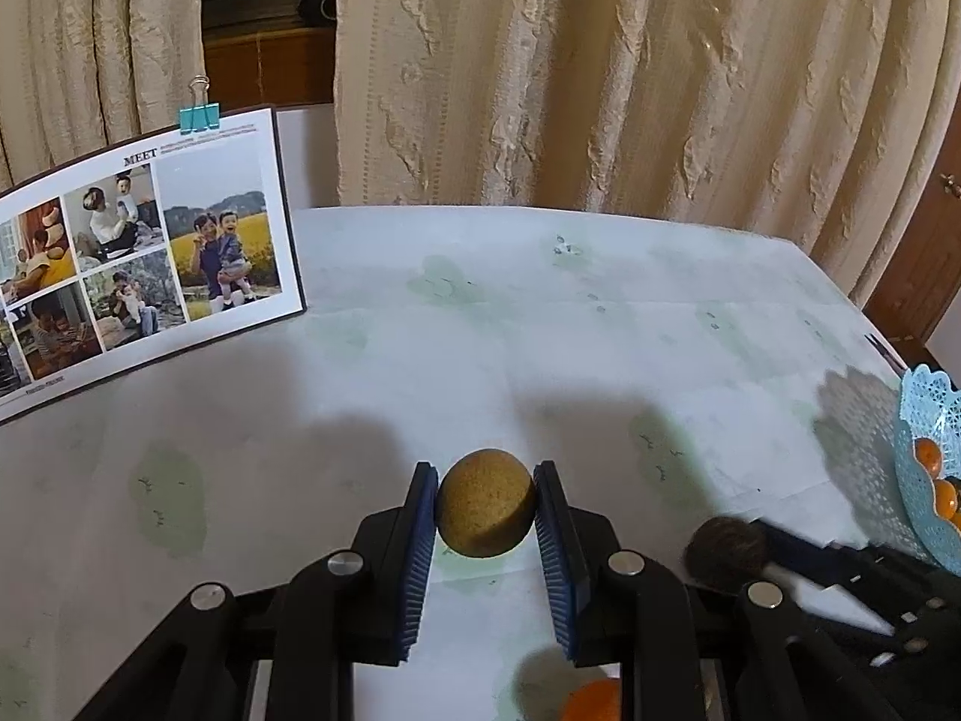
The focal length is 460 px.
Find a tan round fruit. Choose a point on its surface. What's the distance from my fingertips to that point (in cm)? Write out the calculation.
Where the fingertips would meet: at (484, 478), depth ≈ 13.1 cm
Tan round fruit: at (488, 494), depth ≈ 11.3 cm
Ahead = object depth - fingertip depth = 11.3 - 13.1 = -1.8 cm
Right of the fingertips ≈ 0.1 cm
Down from the fingertips ≈ -0.1 cm
Distance = sqrt(ahead^2 + right^2 + down^2) = sqrt((-1.8)^2 + 0.1^2 + (-0.1)^2) = 1.8 cm
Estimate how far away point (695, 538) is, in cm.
17.9
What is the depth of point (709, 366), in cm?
31.3
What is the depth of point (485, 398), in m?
0.27
